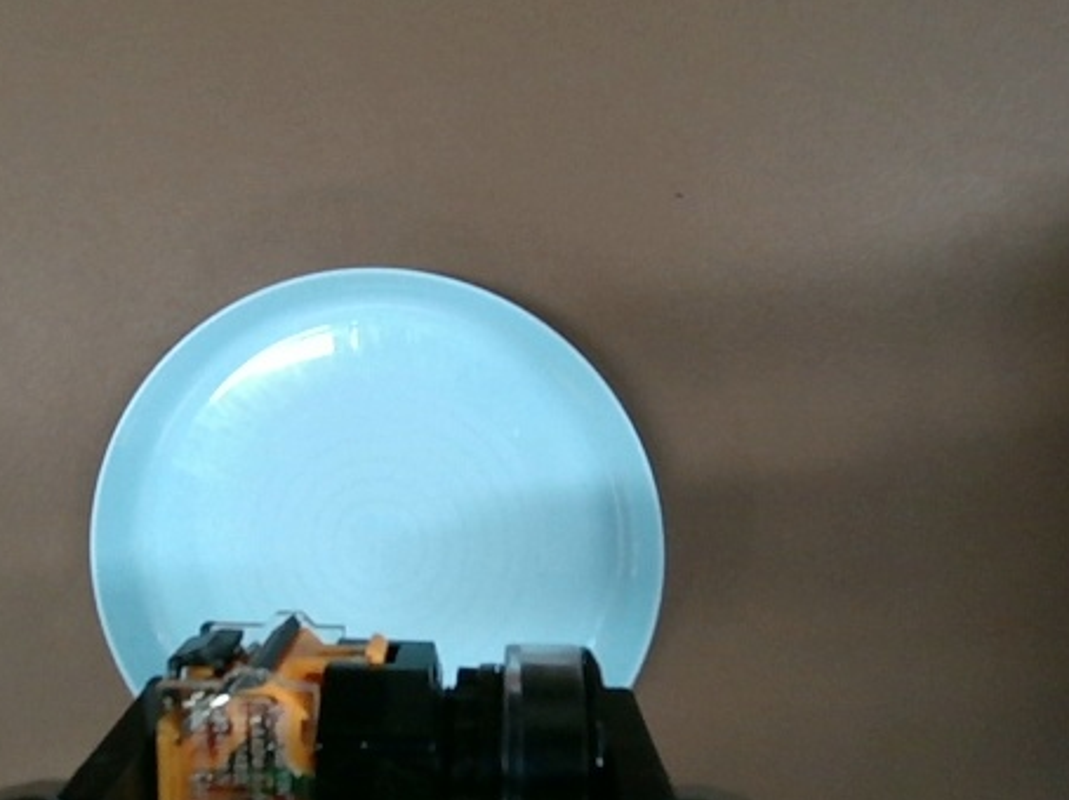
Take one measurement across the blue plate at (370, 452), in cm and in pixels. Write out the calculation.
True size ~ 17.8 cm
Edges: (101, 482), (651, 474)
Size in pixels = sqrt((651 - 101)**2 + (482 - 474)**2) = 550 px
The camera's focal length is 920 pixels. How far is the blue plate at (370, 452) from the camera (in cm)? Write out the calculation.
Distance = focal length * true size / size in pixels = 920 * 17.8 / 550 = 29.8 cm
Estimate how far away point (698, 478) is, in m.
0.308
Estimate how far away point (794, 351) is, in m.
0.303
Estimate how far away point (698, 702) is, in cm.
31.6
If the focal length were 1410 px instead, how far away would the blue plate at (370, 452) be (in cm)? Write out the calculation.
Distance = focal length * true size / size in pixels = 1410 * 17.8 / 550 = 45.6 cm
